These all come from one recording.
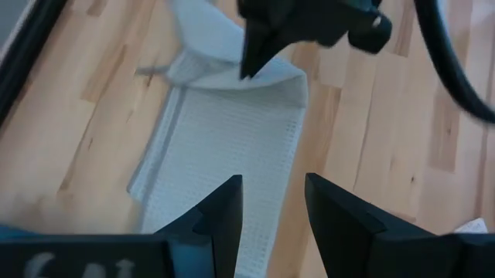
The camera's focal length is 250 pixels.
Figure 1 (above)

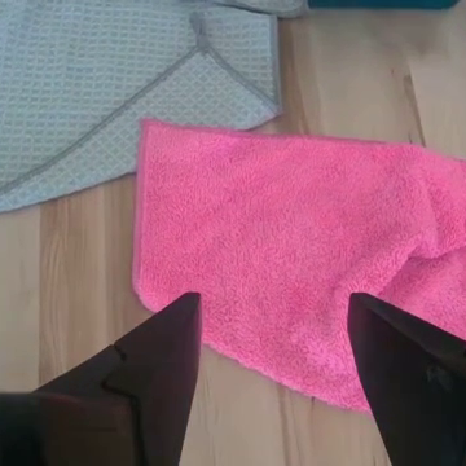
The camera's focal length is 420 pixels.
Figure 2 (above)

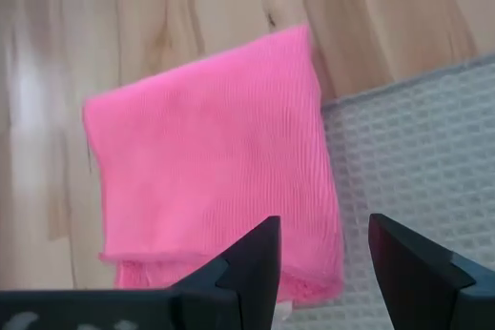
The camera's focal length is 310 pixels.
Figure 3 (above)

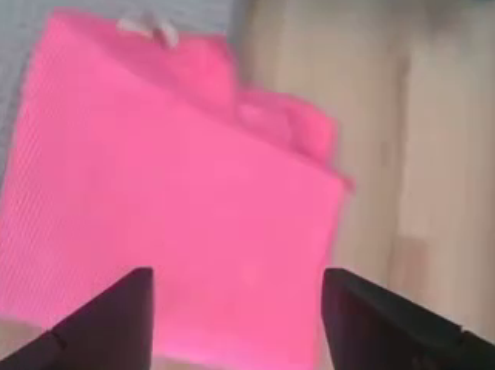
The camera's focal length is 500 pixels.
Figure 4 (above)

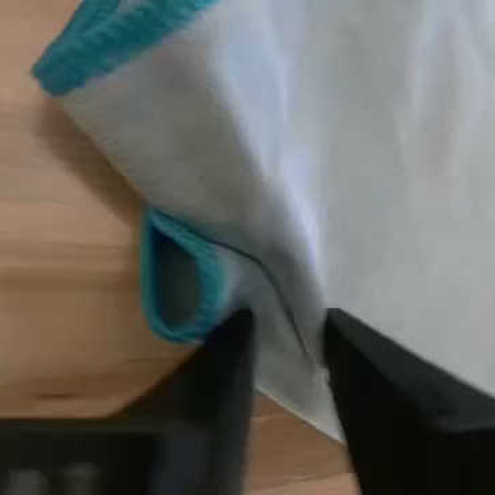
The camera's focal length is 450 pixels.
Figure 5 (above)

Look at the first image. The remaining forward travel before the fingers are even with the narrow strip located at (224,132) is 21 centimetres.
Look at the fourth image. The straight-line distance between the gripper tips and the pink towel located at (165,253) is 15 centimetres.
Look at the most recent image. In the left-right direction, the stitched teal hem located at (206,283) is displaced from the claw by 2 centimetres to the left.
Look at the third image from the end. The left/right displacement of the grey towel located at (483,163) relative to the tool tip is 8 centimetres to the right.
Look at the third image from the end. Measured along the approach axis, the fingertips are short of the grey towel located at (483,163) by 5 centimetres.
